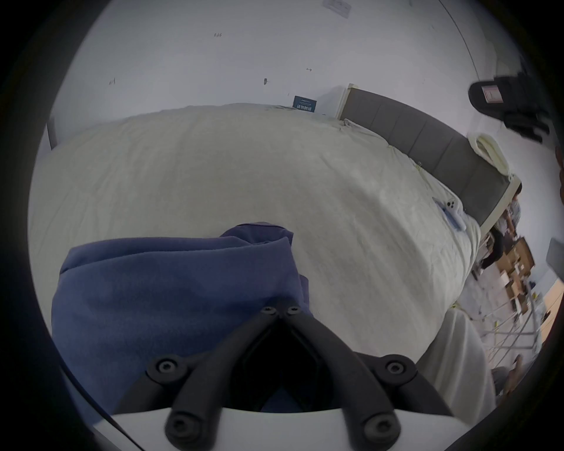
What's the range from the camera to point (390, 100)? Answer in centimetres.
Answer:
I'd estimate 63 centimetres.
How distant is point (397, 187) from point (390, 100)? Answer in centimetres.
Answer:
The distance is about 72 centimetres.
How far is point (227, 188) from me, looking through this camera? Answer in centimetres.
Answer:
About 22 centimetres from the camera.
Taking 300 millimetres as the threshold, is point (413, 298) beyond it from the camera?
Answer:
no
